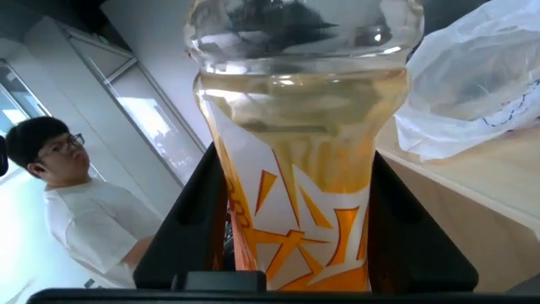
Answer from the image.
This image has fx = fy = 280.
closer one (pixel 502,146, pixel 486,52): pixel 502,146
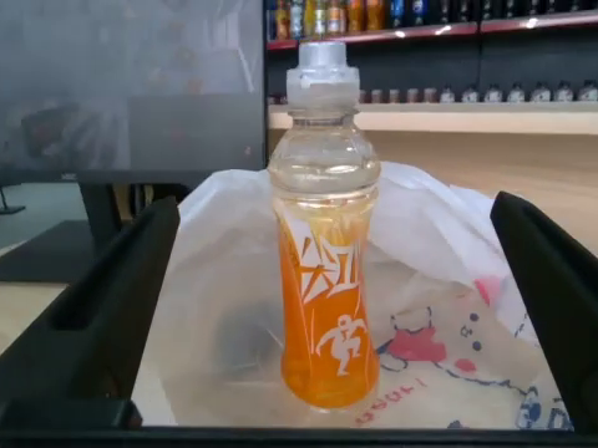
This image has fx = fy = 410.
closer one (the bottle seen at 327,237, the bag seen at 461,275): the bottle
